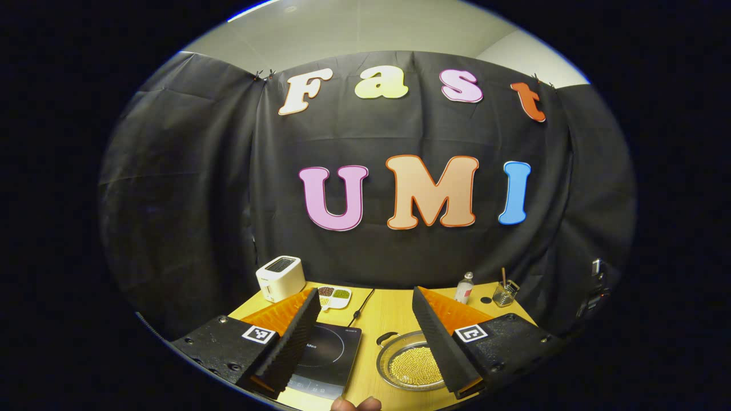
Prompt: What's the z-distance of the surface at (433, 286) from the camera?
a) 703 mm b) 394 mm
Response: a

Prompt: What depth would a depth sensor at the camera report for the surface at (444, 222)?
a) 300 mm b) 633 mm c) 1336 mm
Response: b

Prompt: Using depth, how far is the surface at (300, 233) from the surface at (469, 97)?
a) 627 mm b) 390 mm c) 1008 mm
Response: c

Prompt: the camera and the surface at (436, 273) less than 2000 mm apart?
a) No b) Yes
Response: b

